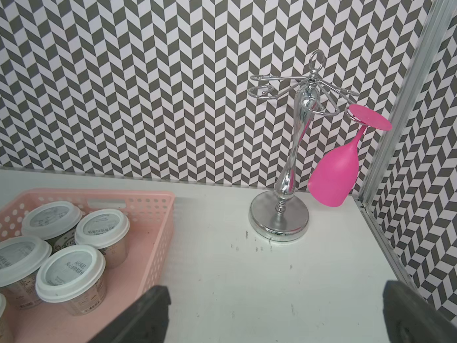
The side of the gripper that the translucent yogurt tub at (71,283) is on is the left.
The side of the gripper that the salmon-pink basket at (46,330) is on is the left.
In the wrist view, the vertical jog that puts the tool tip in line with the salmon-pink basket at (46,330) is 237 mm down.
Depth-wise, along the approach, the salmon-pink basket at (46,330) lies in front of the fingers by 112 mm.
The translucent yogurt tub at (71,283) lies ahead of the gripper tips, along the gripper axis, by 125 mm.
